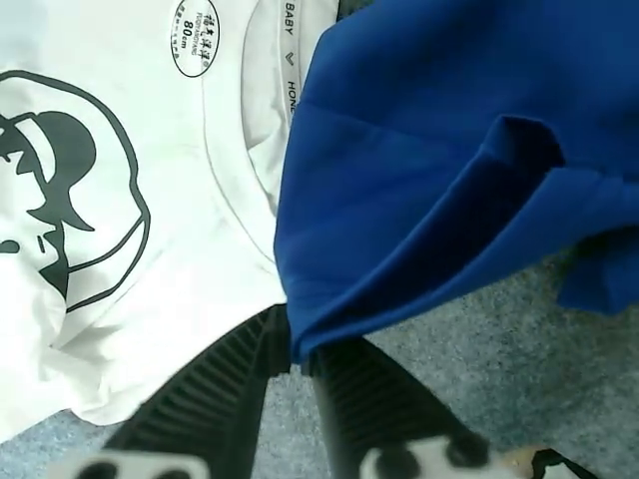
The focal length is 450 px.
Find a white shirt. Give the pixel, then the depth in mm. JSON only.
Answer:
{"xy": [120, 231], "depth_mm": 224}

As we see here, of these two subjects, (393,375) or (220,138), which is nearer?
(393,375)

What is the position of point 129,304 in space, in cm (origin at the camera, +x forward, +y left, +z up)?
(22.7, 9.5, -3.2)

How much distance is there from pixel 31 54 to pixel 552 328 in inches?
11.13

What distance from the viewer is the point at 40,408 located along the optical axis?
0.218 metres

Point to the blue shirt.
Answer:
[428, 190]

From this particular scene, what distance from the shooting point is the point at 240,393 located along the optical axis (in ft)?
0.315

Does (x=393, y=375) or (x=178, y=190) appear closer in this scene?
(x=393, y=375)

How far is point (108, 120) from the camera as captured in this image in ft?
0.701

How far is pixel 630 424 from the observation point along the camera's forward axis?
0.775ft

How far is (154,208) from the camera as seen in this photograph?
8.69 inches

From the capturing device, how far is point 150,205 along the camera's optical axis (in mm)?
221

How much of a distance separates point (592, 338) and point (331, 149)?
16.3 centimetres

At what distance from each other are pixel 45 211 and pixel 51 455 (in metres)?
0.153

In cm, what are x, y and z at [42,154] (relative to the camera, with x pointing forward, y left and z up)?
(22.0, 13.4, 4.2)

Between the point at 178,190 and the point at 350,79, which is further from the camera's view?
the point at 178,190

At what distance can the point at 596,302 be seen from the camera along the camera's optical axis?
205 millimetres

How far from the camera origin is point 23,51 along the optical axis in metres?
0.209

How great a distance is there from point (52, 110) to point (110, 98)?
0.030m
